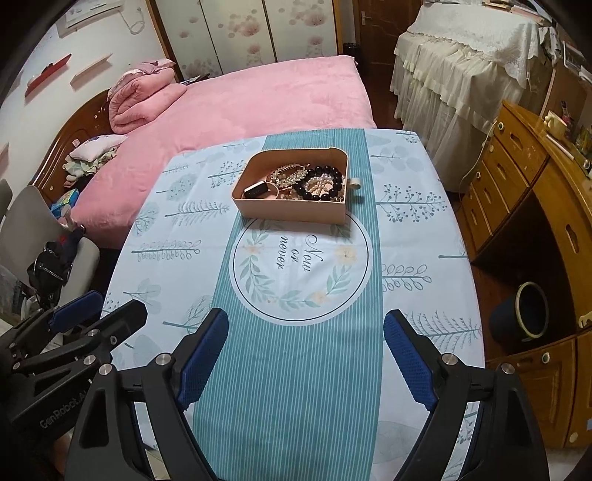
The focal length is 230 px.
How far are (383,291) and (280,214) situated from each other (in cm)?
18.7

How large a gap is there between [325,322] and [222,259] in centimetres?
18.2

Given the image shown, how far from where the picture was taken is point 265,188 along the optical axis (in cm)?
37.9

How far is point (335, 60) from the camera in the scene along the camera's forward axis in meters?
1.243

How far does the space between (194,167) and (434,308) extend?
1.874 ft

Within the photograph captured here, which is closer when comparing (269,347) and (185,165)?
(269,347)

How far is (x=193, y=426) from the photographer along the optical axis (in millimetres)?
212

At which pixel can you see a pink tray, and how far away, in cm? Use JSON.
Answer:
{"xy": [292, 212], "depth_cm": 33.3}

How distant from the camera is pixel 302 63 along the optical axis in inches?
50.46

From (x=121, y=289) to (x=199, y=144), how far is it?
69.9 cm

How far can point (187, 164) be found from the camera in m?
0.497

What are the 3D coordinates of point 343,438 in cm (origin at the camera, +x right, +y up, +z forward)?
(4.3, -20.9, 19.4)

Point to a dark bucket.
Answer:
(531, 311)

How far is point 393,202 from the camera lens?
34.5 centimetres

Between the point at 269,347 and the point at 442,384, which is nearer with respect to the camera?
the point at 442,384

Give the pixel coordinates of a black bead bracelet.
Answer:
(323,180)

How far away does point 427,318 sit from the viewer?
0.821 feet

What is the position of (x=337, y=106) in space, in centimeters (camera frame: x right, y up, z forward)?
(12.8, 60.8, 77.6)

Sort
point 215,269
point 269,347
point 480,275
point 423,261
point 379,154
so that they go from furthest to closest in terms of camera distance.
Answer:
point 480,275 > point 379,154 > point 215,269 > point 423,261 > point 269,347

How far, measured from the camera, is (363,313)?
268 mm
